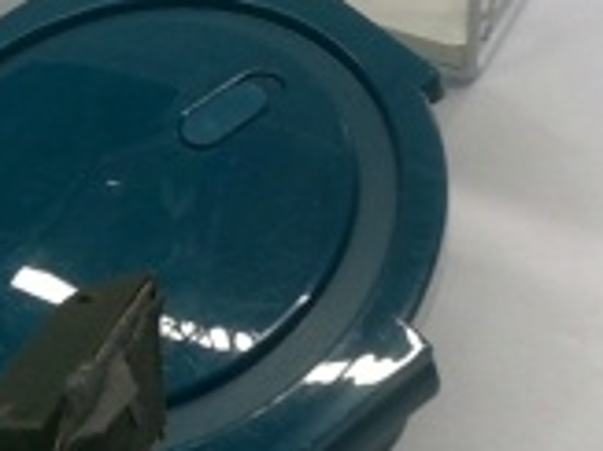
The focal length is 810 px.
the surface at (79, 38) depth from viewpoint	8.5 inches.
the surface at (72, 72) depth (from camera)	8.2 inches.
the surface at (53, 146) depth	7.8 inches.
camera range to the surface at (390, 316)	6.3 inches.
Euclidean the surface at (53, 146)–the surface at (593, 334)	6.0 inches.
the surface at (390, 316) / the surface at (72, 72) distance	4.2 inches.
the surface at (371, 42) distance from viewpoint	8.0 inches.
